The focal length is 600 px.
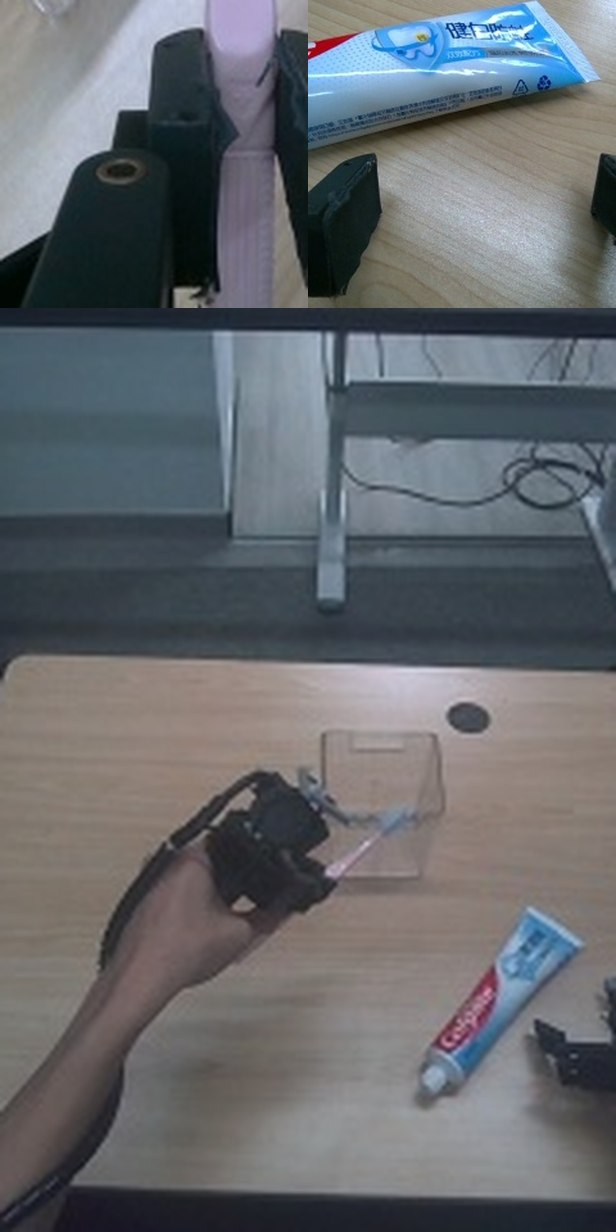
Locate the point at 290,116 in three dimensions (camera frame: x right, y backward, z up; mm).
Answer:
(22, -94, 6)

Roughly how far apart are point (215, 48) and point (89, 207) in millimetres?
42

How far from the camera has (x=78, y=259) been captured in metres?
0.065

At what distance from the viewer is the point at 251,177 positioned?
101 millimetres

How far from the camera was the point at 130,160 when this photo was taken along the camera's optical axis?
80mm

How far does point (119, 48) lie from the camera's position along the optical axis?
238mm

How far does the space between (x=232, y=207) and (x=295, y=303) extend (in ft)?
0.439

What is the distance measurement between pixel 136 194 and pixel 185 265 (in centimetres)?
1.9

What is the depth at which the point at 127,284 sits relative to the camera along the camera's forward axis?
6.1 centimetres

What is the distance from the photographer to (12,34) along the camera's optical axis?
0.800ft

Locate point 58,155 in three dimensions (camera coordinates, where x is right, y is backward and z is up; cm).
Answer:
(-3.6, -23.5, 0.0)

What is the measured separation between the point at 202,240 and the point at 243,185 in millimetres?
18

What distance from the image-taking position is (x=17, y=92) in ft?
0.788

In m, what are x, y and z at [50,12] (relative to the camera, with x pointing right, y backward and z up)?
(-0.040, -0.235, 0.056)

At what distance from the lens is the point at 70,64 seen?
9.43 inches

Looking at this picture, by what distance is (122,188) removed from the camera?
7.5 centimetres

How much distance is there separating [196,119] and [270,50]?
26mm
